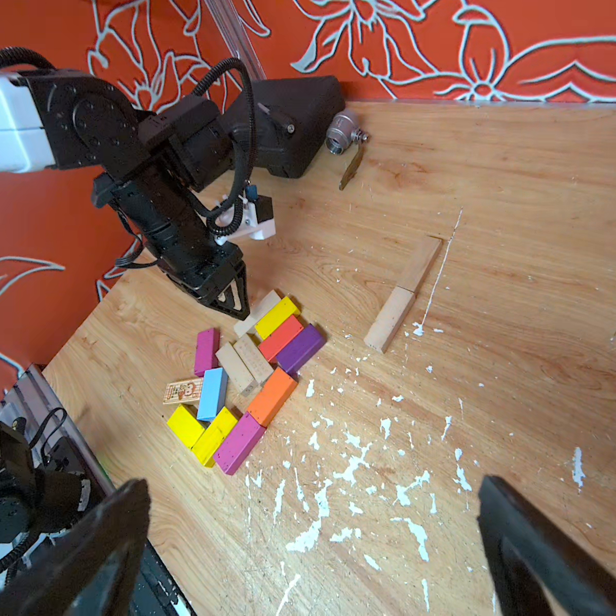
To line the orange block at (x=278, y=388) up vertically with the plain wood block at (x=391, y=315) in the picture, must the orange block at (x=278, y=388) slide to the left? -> No.
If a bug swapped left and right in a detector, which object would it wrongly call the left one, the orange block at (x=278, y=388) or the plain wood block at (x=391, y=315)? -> The plain wood block.
